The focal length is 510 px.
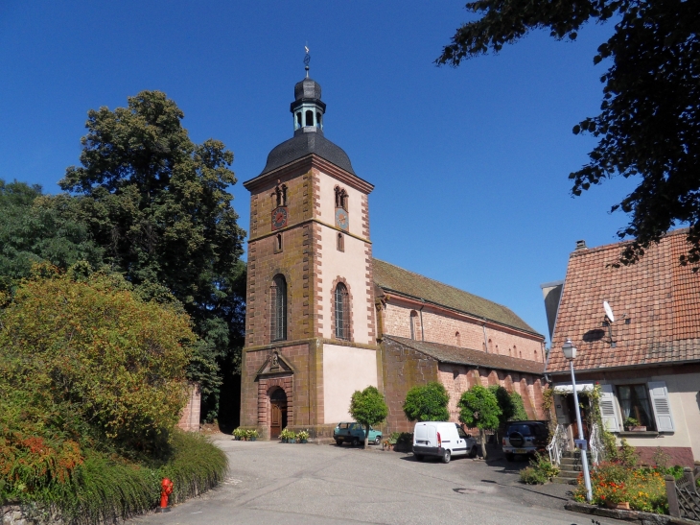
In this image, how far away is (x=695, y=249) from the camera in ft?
27.4

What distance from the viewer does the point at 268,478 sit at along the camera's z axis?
47.2 ft

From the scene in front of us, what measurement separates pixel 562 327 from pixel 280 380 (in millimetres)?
13641

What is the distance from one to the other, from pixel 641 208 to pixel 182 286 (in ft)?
80.0

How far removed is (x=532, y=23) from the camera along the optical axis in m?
7.34

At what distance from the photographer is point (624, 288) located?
58.7ft

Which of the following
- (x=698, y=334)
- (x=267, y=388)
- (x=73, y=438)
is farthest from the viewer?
(x=267, y=388)

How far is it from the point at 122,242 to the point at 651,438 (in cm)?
2518

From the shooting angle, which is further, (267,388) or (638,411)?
(267,388)

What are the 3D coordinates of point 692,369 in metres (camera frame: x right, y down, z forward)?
(9.49, 2.95, 14.24)

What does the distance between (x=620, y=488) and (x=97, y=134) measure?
27.9 m

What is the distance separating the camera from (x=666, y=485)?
34.2ft

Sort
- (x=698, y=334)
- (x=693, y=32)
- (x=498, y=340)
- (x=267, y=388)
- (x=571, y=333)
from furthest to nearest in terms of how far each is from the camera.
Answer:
1. (x=498, y=340)
2. (x=267, y=388)
3. (x=571, y=333)
4. (x=698, y=334)
5. (x=693, y=32)

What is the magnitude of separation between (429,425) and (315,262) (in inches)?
396

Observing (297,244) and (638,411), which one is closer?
(638,411)

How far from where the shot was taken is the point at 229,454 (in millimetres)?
18578

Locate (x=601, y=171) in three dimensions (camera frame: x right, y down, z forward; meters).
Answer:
(4.14, -1.50, 8.46)

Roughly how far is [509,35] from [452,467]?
15.1 meters

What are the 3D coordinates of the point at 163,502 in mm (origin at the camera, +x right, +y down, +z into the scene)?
(-3847, 4944, 10609)

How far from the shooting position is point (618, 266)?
9.56 metres

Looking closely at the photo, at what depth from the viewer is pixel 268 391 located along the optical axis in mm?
25953

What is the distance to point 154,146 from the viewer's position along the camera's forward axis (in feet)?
91.6

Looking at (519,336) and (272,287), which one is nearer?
(272,287)
